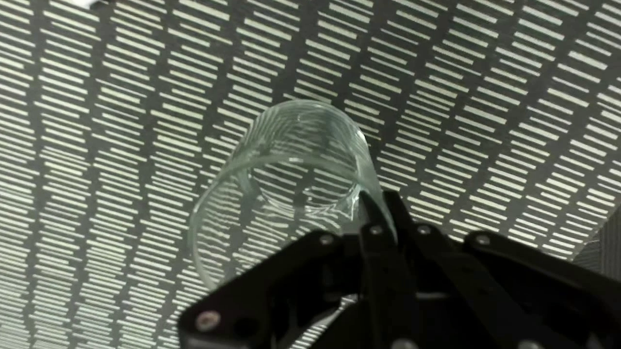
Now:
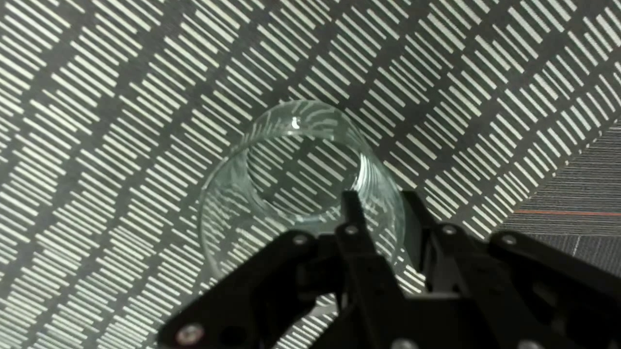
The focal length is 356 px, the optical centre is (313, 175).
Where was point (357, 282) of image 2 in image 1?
on the gripper
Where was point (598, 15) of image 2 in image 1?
out of view
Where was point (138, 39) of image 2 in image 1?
[282, 51]
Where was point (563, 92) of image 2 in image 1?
out of view
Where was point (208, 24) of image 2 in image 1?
[343, 13]
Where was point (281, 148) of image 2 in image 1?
[434, 110]
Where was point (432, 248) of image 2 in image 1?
on the gripper
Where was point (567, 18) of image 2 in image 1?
out of view
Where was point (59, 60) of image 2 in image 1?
[221, 95]
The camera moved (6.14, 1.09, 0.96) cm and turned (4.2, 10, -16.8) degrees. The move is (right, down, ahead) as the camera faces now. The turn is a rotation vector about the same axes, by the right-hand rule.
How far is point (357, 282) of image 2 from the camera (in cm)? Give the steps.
In image 1: it moves with the camera, so can't triangulate
Depth ≈ 9.2 cm
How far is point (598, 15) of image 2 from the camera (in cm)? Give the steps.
In image 1: out of view, so can't triangulate
Depth ≈ 20.0 cm
